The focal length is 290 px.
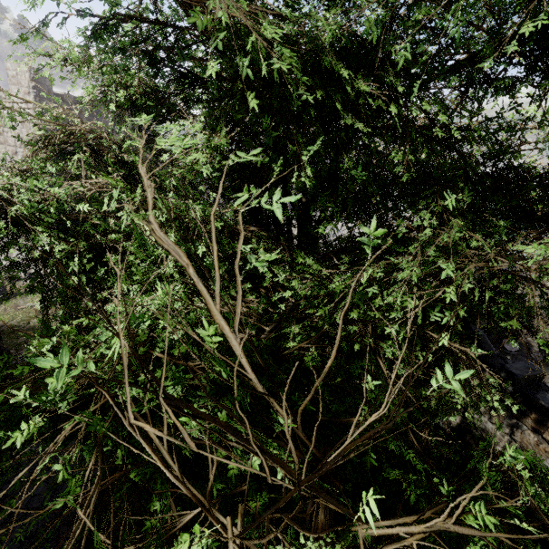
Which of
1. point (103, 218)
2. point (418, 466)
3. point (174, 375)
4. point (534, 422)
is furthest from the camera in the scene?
point (534, 422)

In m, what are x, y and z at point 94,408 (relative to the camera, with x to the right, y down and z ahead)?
(-0.86, 0.64, 1.40)

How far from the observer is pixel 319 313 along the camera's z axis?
3.10 meters

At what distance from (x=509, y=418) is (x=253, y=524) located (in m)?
6.23

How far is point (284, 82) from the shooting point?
272cm

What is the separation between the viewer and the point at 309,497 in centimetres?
112

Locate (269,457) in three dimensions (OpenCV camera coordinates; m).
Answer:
(-0.02, 0.72, 1.13)

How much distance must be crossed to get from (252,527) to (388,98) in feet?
11.0

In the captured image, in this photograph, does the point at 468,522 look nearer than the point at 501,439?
Yes

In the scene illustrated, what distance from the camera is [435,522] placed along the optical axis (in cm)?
118

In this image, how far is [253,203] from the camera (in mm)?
1162

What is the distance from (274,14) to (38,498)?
11.4 meters

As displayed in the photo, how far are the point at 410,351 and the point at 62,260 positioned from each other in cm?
398

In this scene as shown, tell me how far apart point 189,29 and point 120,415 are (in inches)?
118

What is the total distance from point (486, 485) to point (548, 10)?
2.71 m

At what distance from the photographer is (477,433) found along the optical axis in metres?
5.73

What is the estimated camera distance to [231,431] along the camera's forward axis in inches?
43.9

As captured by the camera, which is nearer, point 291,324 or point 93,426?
point 93,426

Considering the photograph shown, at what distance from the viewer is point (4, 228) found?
336cm

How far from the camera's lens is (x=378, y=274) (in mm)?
3210

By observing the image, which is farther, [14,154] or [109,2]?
[14,154]

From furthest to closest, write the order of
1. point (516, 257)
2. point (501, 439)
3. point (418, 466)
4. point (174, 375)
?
1. point (501, 439)
2. point (516, 257)
3. point (418, 466)
4. point (174, 375)

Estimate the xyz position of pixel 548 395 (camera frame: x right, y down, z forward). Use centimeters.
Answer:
(479, 212, 495)
